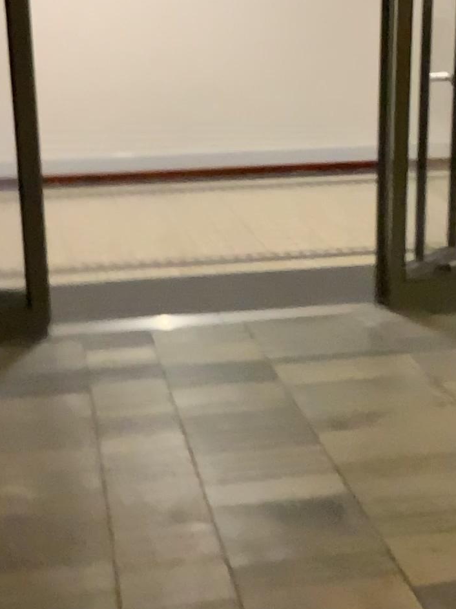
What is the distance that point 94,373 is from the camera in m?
4.30

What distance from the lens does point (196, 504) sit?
321 cm

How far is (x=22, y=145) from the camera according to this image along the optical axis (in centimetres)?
453

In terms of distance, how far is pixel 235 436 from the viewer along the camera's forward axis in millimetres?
3686

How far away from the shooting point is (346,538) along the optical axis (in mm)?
3010

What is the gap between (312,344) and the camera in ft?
15.1
